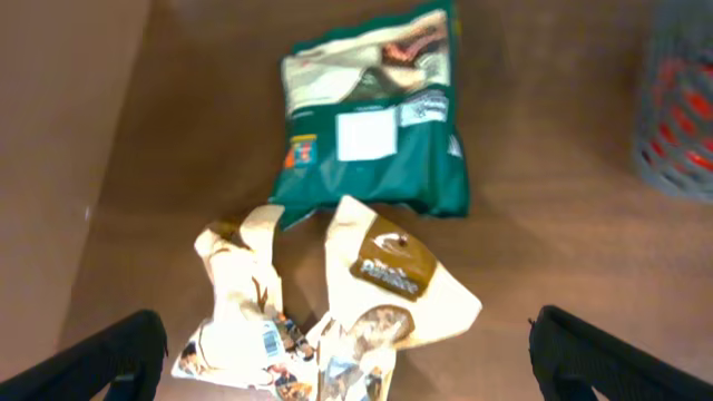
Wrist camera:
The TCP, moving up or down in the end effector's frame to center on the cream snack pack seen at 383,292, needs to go 13.0 cm down.
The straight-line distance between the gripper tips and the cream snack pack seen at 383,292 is 21.3 cm.
